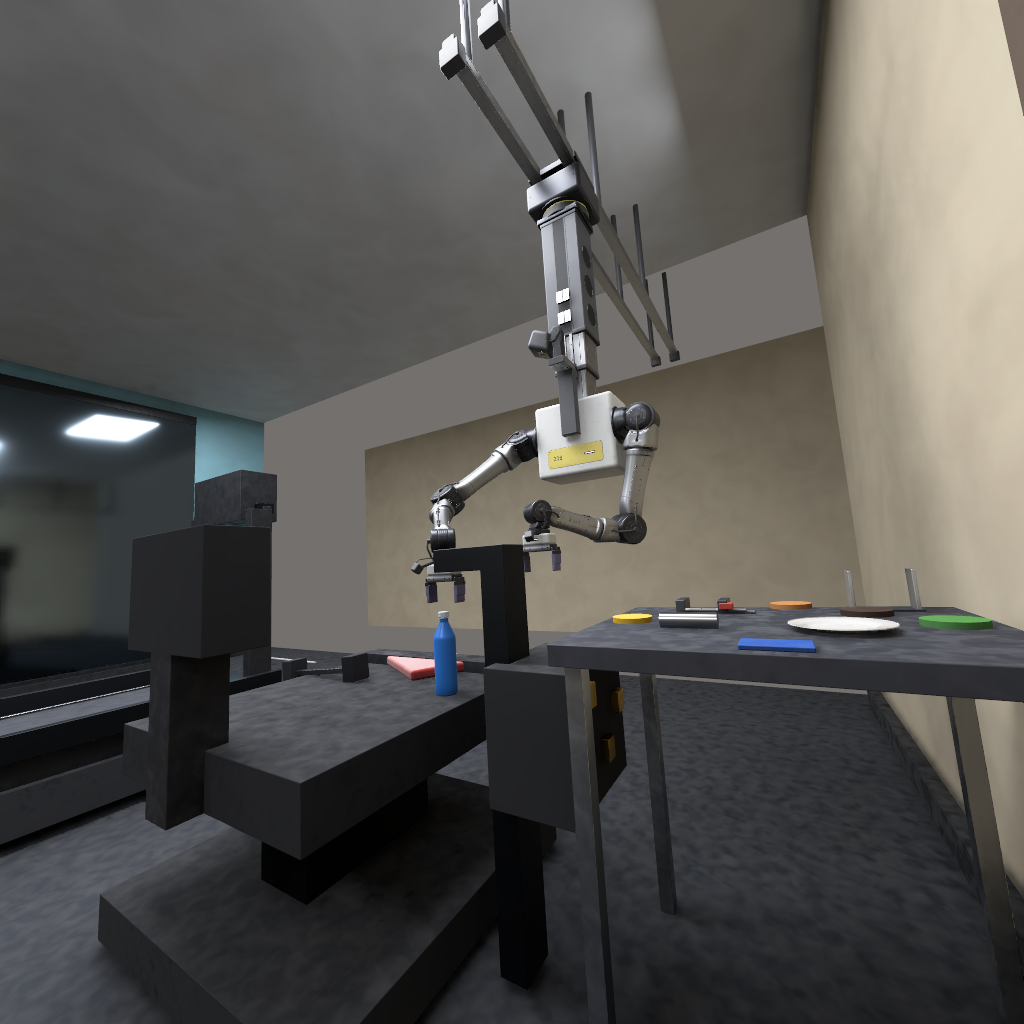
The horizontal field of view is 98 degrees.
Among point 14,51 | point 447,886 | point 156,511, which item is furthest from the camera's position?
point 156,511

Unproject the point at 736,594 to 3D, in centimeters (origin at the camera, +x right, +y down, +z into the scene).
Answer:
(246.1, 90.4, 481.5)

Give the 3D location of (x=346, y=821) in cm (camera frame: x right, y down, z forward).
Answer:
(-32.6, 61.0, 86.6)

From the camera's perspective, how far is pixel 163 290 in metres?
3.263

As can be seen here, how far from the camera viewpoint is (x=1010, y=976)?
2.735 ft

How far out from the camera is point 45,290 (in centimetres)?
318.6

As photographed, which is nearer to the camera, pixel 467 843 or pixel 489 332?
pixel 467 843

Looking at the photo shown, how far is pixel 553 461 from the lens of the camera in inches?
63.31

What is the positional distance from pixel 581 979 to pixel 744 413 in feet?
16.691

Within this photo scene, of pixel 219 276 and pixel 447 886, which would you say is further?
pixel 219 276

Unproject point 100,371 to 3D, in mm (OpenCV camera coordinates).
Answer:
(-4143, -1414, 4422)

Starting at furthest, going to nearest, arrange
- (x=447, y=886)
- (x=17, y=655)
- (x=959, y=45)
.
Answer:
(x=17, y=655), (x=447, y=886), (x=959, y=45)

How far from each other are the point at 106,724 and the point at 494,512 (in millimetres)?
5017

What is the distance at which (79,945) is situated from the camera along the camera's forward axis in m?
1.160

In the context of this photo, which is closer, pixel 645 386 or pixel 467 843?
pixel 467 843

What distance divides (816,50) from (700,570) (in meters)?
4.181

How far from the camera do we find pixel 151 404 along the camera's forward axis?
198.54 inches

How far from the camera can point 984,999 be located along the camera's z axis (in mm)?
890

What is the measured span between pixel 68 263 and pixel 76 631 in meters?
3.382

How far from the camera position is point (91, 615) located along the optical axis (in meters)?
4.387

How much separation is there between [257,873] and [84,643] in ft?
15.419

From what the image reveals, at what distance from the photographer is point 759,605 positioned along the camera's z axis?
15.402 feet

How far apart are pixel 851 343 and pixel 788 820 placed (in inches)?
80.33
